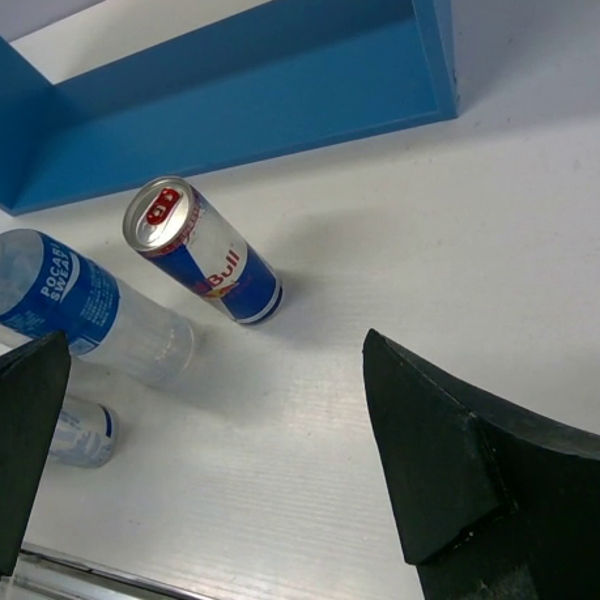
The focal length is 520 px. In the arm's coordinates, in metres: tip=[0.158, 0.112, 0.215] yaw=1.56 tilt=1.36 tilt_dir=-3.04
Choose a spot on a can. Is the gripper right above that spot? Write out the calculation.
Can: pixel (173, 226)
Going straight down, the gripper lands at: (392, 447)
Error right in the image ≈ -0.081 m
Error up in the image ≈ 0.112 m
Image right, in the arm's axes = (cos(yaw), sin(yaw)) = (cos(1.56), sin(1.56)) = (0.011, 1.000)
Image up, in the arm's axes = (-sin(yaw), cos(yaw)) = (-1.000, 0.011)
Move = error right × image right + error up × image up = -0.081 × (0.011, 1.000) + 0.112 × (-1.000, 0.011) = (-0.113, -0.080) m
Target = tip + move = (0.158, 0.112) + (-0.113, -0.080) = (0.045, 0.032) m
Length of the move = √((-0.113)² + (-0.080)²) = 0.138 m
Lined up (within 0.02 m)? 0.138 ≥ 0.02, so no
